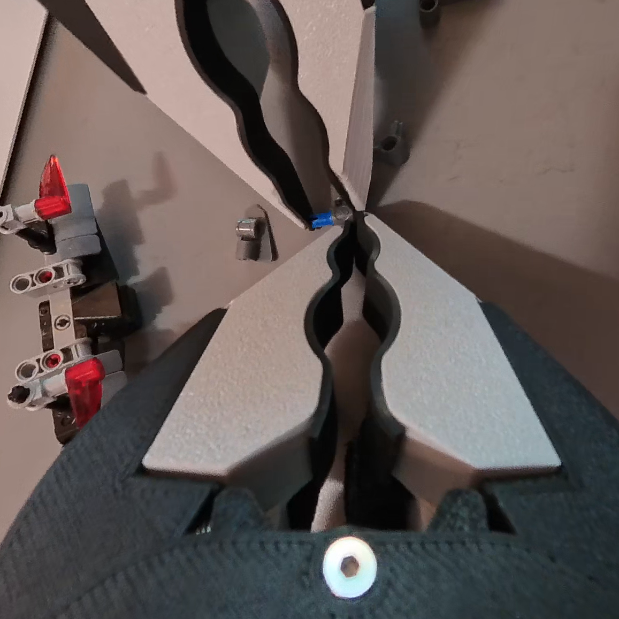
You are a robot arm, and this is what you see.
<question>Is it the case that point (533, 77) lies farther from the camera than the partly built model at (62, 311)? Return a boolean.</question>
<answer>false</answer>
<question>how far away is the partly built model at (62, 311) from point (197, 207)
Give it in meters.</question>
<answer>About 0.063 m apart.</answer>
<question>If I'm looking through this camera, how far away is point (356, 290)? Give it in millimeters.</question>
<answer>151 mm or so.</answer>
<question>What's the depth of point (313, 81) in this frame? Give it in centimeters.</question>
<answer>Roughly 10.9 cm.</answer>
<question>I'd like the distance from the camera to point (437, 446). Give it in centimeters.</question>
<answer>It's 6.7 cm away.</answer>
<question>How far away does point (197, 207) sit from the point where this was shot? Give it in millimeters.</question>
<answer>About 178 mm from the camera.</answer>
